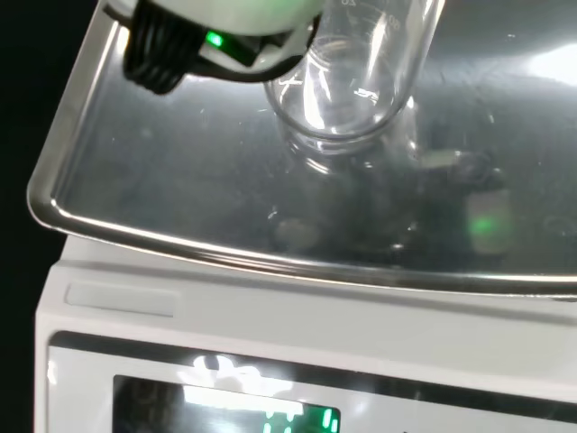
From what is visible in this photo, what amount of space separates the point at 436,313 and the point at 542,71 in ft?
0.284

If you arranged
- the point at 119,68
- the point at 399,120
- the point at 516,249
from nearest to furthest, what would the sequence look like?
the point at 516,249 → the point at 399,120 → the point at 119,68

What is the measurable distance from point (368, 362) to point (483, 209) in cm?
5.8

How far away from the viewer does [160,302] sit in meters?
0.186

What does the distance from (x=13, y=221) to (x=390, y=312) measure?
14.6cm

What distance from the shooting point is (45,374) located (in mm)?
189

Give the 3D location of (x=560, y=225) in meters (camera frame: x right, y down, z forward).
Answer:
(0.078, 0.002, 0.162)

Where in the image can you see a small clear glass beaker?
(347, 81)

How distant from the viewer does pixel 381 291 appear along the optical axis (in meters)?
0.177

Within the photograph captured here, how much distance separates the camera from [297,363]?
6.87 inches

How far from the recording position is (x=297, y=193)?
177 mm

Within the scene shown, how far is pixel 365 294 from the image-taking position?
0.178m

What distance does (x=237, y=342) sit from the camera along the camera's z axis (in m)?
0.178

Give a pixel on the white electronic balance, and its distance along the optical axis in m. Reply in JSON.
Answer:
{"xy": [181, 172], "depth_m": 0.185}

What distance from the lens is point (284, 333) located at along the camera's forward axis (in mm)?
176

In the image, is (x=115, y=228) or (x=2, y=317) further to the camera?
(x=2, y=317)

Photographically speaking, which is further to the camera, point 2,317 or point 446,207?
point 2,317

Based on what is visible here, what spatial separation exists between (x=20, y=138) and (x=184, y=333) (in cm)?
10.5

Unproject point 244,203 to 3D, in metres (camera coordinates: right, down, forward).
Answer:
(-0.015, -0.005, 0.178)
